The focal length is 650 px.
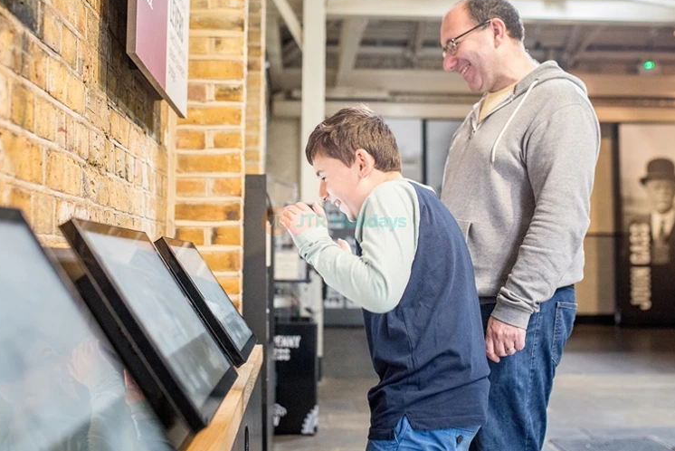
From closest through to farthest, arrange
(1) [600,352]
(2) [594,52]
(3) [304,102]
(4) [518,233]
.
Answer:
(4) [518,233] → (3) [304,102] → (1) [600,352] → (2) [594,52]

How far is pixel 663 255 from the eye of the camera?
927cm

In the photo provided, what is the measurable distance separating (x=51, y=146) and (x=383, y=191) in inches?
22.9

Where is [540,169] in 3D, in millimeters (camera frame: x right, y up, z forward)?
(487, 133, 1557)

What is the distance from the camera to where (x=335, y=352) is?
21.7 feet

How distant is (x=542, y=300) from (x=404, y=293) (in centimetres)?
41

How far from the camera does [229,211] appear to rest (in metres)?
2.19

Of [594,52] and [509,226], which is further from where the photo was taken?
[594,52]

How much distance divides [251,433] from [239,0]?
1437 mm

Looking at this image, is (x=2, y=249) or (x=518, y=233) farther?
(x=518, y=233)

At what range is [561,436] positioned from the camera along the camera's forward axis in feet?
11.3

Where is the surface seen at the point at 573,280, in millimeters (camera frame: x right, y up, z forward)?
(568, -132, 1568)

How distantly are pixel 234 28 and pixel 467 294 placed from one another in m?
1.35

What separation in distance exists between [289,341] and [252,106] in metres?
1.50

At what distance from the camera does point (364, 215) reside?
4.07 feet

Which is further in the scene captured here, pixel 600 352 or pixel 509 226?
pixel 600 352

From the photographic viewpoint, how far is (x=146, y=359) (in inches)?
29.0

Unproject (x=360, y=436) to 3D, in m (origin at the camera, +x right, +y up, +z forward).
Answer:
(0.12, -1.13, 3.47)

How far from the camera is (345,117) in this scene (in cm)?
135

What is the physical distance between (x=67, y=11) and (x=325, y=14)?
4608mm

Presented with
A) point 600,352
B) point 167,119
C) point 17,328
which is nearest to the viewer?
point 17,328

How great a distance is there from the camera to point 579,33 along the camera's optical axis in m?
7.88

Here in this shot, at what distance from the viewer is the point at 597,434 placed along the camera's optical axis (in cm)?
353
